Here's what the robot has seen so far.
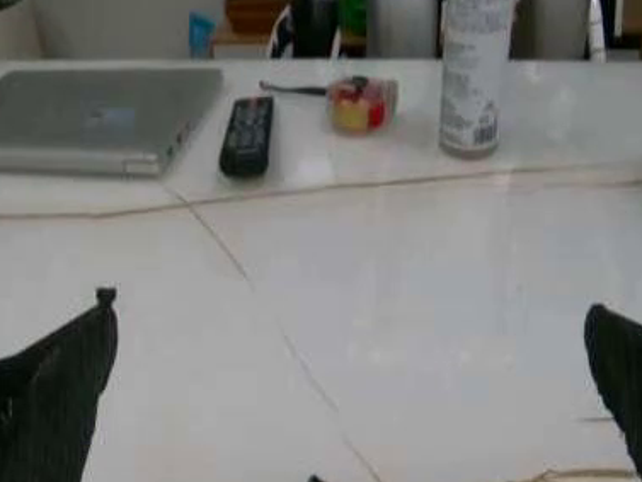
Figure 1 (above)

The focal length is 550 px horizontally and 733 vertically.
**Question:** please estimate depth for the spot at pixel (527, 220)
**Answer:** Close to 0.445 m.

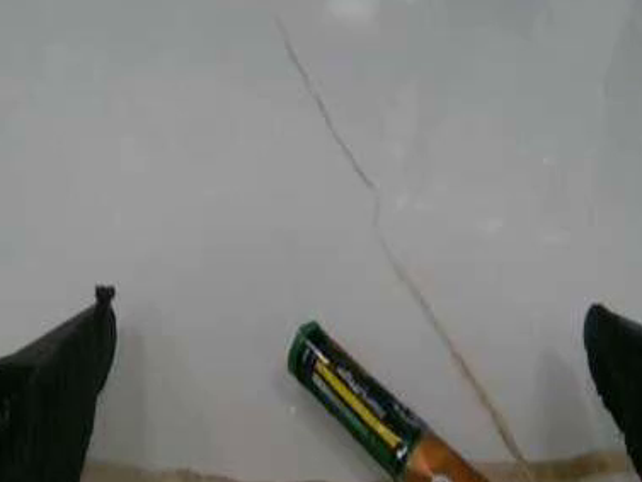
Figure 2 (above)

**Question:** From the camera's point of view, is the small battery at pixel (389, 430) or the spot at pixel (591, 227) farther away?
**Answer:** The spot at pixel (591, 227) is the farther one.

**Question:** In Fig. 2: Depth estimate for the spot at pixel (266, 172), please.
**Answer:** It's roughly 0.141 m from the lens.

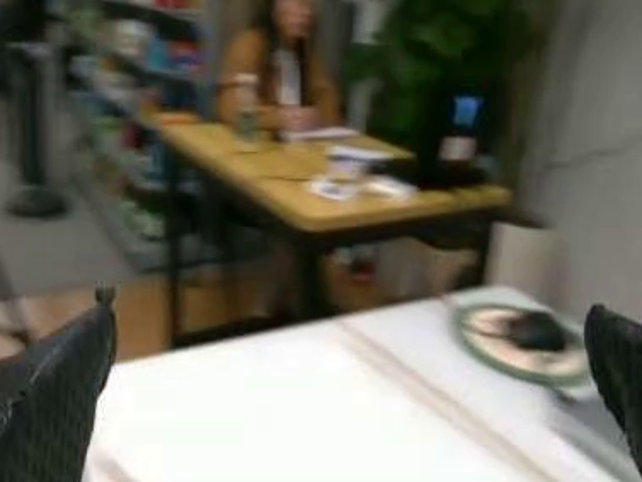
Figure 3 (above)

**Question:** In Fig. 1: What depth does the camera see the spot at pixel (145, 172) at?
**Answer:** 0.528 m or so.

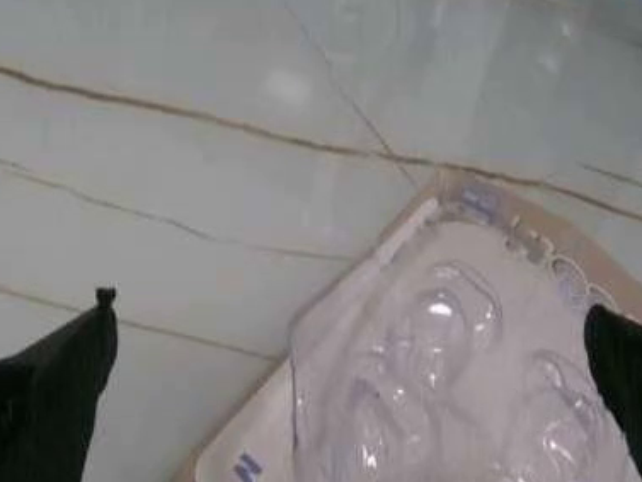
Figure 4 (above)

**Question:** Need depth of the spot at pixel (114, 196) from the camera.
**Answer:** The camera is 0.200 m from the spot at pixel (114, 196).

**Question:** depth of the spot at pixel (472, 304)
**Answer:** It's 0.211 m away.

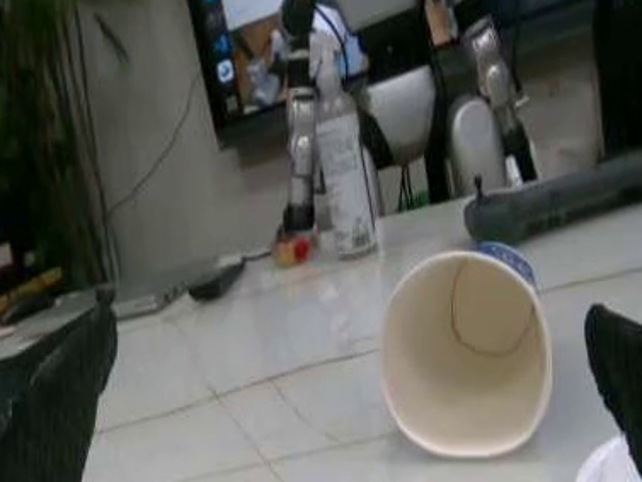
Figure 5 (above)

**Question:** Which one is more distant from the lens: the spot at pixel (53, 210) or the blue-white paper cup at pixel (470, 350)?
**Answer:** The spot at pixel (53, 210).

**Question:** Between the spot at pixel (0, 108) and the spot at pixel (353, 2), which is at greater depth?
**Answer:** Looks like the spot at pixel (0, 108).

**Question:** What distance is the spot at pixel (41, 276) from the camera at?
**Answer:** I'd say 1.982 m.

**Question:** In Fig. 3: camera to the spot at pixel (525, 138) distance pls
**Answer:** 2.665 m, roughly.

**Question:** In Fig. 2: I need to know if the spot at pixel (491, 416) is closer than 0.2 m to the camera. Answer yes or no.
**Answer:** yes

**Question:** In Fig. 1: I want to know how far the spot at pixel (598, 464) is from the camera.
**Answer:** About 0.290 m from the camera.

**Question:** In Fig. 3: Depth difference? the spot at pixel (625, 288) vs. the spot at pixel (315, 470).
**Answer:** Around 1.911 m, I think.

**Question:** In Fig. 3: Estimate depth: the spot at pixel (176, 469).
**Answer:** That's 0.554 m.

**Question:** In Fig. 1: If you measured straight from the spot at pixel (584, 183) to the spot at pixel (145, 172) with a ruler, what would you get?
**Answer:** Around 0.392 m, point to point.

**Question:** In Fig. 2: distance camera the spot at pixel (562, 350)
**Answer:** That's 0.117 m.

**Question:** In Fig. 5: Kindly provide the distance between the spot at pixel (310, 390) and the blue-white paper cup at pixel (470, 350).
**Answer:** Roughly 0.156 m in a straight line.

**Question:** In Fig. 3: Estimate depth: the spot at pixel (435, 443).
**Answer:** Roughly 0.634 m from the viewpoint.

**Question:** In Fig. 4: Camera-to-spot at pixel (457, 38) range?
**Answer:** 0.381 m from the camera.

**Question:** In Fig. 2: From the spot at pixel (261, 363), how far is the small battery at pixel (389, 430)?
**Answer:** They're about 0.028 m apart.

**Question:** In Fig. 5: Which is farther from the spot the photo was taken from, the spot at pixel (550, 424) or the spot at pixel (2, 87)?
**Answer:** The farther one is the spot at pixel (2, 87).

